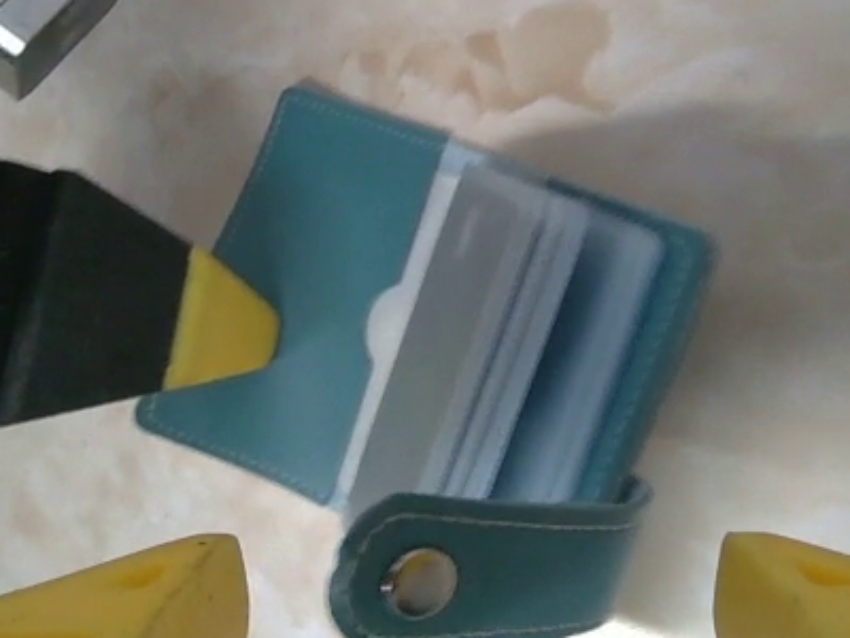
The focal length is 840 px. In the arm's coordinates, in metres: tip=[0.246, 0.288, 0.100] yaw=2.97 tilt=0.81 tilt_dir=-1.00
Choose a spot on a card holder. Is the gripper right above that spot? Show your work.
Card holder: at (328, 215)
Spot straight below the gripper: (743, 473)
Error right in the picture ≈ -0.109 m
Error up in the picture ≈ 0.062 m
Picture right, in the arm's axes = (cos(yaw), sin(yaw)) = (cos(2.97), sin(2.97)) = (-0.985, 0.171)
Picture up, in the arm's axes = (-sin(yaw), cos(yaw)) = (-0.171, -0.985)
Move = error right × picture right + error up × picture up = -0.109 × (-0.985, 0.171) + 0.062 × (-0.171, -0.985) = (0.097, -0.080) m
Target = tip + move = (0.246, 0.288) + (0.097, -0.080) = (0.343, 0.208) m
Distance to move = √(0.097² + (-0.080)²) = 0.126 m
Lined up (within 0.02 m)? 0.126 ≥ 0.02, so no
